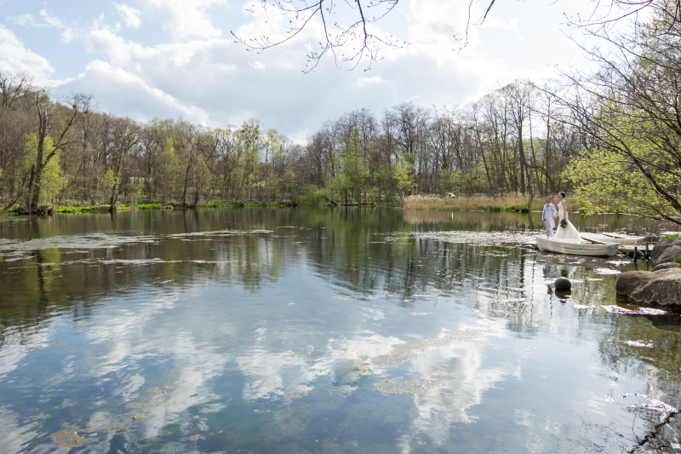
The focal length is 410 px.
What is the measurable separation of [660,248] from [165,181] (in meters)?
58.9

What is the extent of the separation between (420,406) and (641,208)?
33.3 feet

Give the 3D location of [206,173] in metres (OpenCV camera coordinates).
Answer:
(-20.08, -8.03, 62.00)

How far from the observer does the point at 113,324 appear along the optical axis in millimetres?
6965

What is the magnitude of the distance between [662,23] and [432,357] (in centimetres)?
554

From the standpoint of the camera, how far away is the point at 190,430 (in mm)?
3949

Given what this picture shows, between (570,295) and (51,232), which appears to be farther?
(51,232)

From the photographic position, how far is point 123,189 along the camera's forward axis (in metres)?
61.5

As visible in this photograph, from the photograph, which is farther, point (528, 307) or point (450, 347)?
point (528, 307)

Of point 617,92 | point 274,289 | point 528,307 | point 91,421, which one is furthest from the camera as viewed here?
point 274,289

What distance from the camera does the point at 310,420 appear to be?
4.14m

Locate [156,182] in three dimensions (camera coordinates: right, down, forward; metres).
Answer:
(-27.62, -6.63, 62.06)

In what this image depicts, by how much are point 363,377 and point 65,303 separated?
6.68 m

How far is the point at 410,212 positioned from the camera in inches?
1842

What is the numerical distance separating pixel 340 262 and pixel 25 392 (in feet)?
31.5

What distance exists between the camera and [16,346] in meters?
5.99

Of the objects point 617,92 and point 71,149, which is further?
point 71,149

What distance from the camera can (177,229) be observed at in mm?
25719

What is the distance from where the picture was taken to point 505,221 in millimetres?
31406

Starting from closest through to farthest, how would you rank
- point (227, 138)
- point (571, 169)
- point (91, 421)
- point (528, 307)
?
point (91, 421) → point (528, 307) → point (571, 169) → point (227, 138)

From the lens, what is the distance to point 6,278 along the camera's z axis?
10.5 metres

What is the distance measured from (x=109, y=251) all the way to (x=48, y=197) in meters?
30.2

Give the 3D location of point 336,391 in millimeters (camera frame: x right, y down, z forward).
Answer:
(-44, 1875, 4727)
